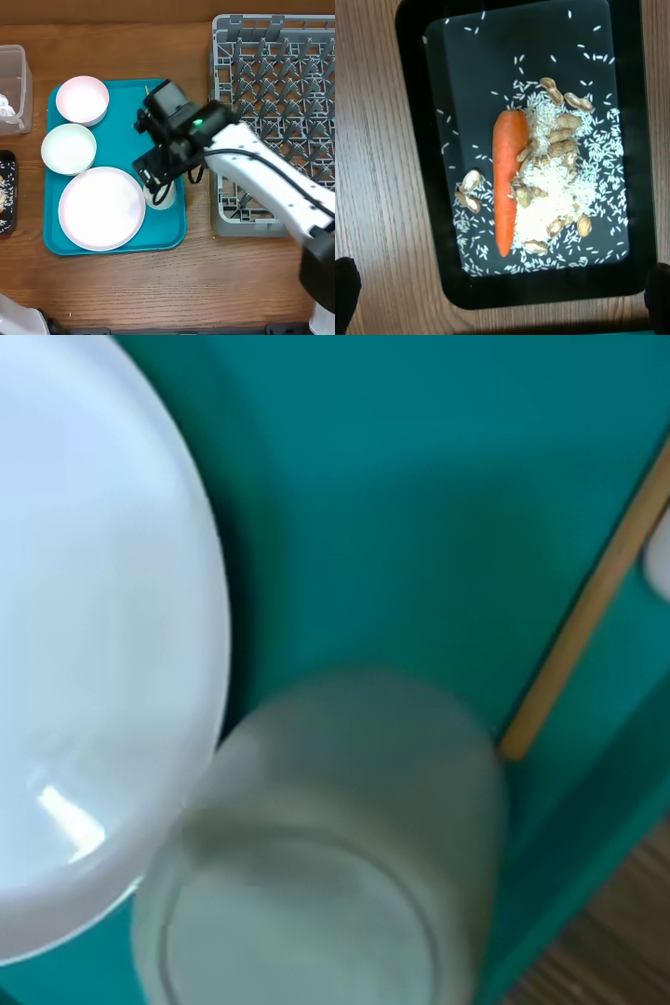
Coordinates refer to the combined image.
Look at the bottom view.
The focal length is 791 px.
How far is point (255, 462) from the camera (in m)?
0.20
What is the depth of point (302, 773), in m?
0.13
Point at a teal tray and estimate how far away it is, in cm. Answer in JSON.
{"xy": [483, 460], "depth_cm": 19.0}
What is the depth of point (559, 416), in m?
0.18
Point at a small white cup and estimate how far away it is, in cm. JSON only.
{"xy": [314, 906], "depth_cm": 12.1}
